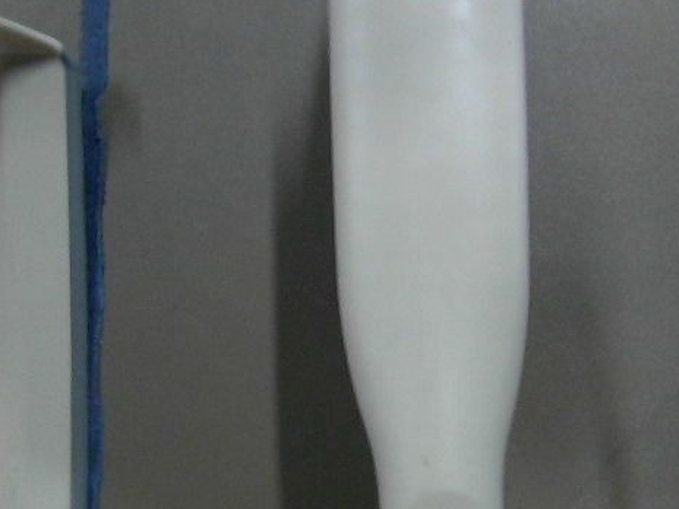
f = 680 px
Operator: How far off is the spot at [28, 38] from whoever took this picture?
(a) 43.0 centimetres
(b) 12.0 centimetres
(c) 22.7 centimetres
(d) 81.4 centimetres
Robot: c
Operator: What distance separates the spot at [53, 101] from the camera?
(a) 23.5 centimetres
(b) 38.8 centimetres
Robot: a
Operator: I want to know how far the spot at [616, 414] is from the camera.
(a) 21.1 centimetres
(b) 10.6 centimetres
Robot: a
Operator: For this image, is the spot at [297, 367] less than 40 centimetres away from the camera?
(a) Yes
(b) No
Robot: a
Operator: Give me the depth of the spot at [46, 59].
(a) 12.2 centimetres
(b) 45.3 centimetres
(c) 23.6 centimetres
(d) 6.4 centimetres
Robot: c
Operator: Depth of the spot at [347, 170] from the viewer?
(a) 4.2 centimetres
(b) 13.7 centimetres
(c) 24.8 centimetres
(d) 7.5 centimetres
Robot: b
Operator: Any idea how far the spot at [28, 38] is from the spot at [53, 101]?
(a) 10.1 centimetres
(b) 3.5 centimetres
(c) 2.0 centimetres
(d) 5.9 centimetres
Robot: c
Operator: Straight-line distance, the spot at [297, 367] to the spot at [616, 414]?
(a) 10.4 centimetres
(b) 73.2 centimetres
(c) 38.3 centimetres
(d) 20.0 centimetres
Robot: a
